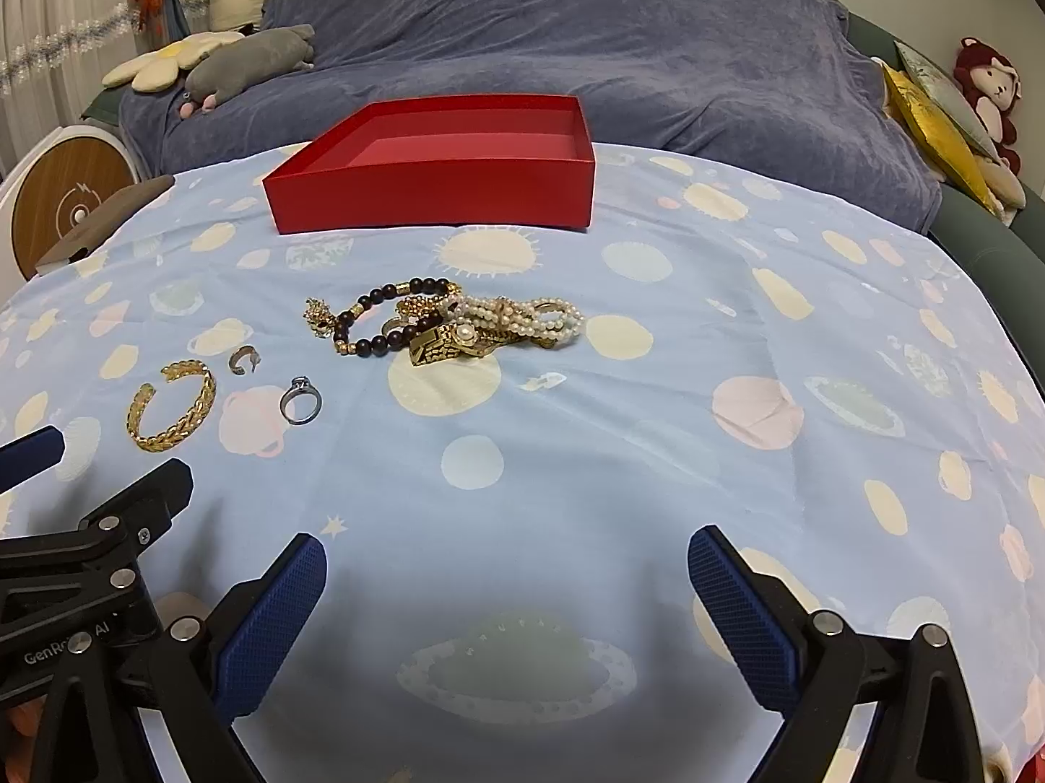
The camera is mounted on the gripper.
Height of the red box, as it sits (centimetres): 5.0
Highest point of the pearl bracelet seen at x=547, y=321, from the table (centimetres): 2.0
